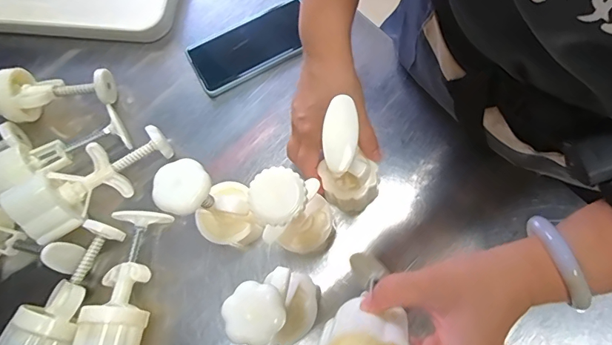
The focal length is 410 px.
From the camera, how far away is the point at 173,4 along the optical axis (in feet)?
1.86

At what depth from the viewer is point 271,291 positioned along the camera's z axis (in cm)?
29.7

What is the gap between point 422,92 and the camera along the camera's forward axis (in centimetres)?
48.9

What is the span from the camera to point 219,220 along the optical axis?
16.97 inches

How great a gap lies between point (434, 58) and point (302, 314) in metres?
0.28

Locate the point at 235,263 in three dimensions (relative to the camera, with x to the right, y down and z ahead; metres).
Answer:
(-0.074, 0.099, 0.468)

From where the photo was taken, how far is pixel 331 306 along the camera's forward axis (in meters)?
0.46

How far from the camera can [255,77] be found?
528mm

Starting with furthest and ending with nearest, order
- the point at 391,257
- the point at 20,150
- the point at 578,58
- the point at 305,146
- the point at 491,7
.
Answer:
the point at 20,150, the point at 391,257, the point at 305,146, the point at 491,7, the point at 578,58

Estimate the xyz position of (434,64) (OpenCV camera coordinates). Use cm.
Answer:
(12.8, -10.7, 39.5)

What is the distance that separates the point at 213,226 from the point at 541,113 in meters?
0.32

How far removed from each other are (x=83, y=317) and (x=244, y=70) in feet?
1.03

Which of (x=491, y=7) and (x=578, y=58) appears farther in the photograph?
(x=491, y=7)

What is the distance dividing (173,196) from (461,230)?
0.30 metres

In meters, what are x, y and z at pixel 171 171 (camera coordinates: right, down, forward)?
(-0.102, -0.001, 0.338)

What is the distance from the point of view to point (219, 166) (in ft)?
1.65

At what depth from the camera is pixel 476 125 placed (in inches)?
19.11

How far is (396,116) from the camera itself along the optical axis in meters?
0.49

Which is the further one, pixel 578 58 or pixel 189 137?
pixel 189 137

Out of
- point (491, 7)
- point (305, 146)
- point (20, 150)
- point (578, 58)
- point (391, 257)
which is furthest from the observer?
point (20, 150)

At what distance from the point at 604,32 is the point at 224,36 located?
1.460 ft

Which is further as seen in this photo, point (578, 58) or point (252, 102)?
point (252, 102)

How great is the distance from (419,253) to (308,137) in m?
0.18
